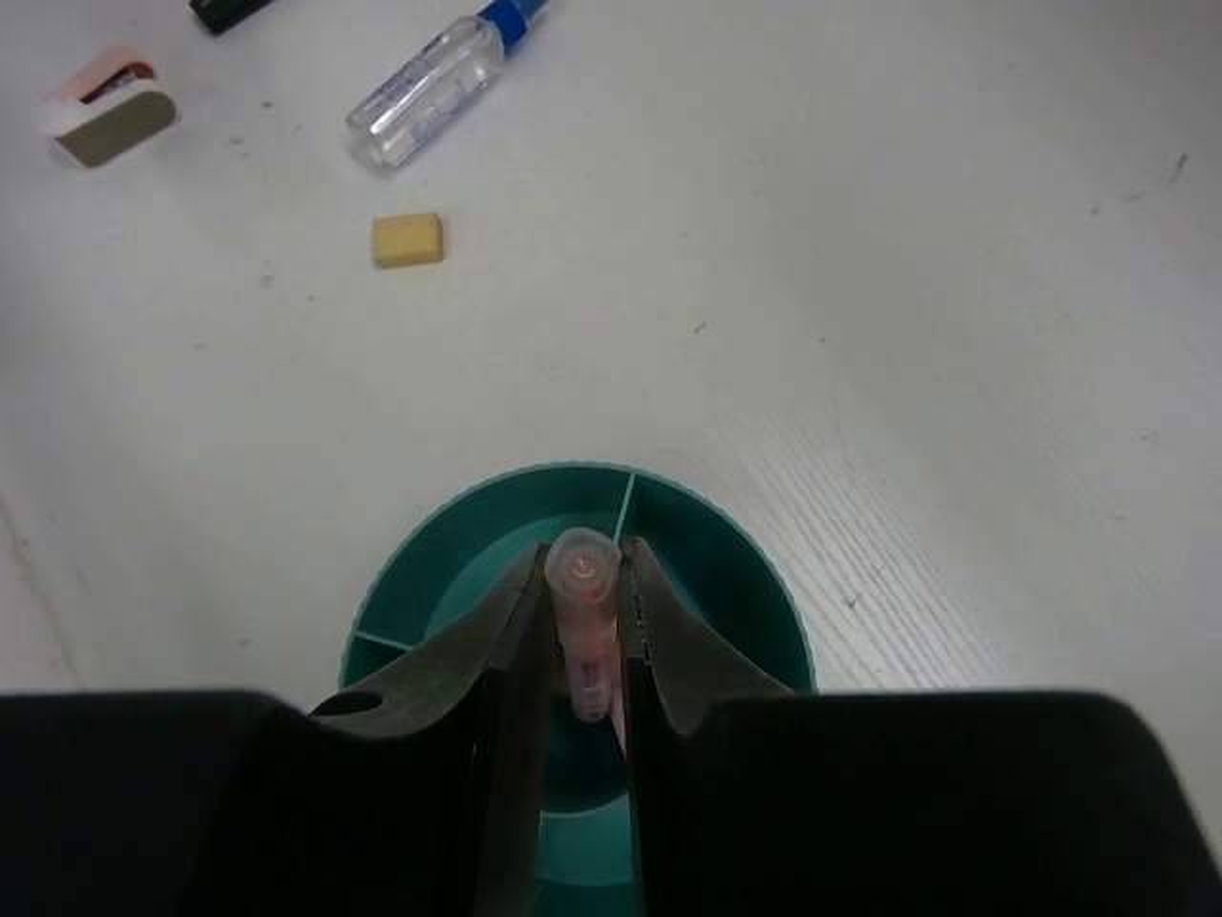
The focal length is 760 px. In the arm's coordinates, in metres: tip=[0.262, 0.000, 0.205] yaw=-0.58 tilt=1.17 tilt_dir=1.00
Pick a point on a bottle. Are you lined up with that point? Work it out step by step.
Bottle: at (409, 109)
Spot straight below the gripper: (588, 561)
Error right in the image ~ -0.099 m
Error up in the image ~ 0.254 m
Image right, in the arm's axes = (cos(yaw), sin(yaw)) = (cos(-0.58), sin(-0.58)) = (0.836, -0.548)
Image up, in the arm's axes = (-sin(yaw), cos(yaw)) = (0.548, 0.836)
Move = error right * image right + error up * image up = -0.099 * (0.836, -0.548) + 0.254 * (0.548, 0.836) = (0.056, 0.267) m
Goal = tip + move = (0.262, 0.000) + (0.056, 0.267) = (0.318, 0.267) m
Distance to move = sqrt(0.056**2 + 0.267**2) = 0.273 m
Lined up (within 0.02 m)? 0.273 >= 0.02, so no
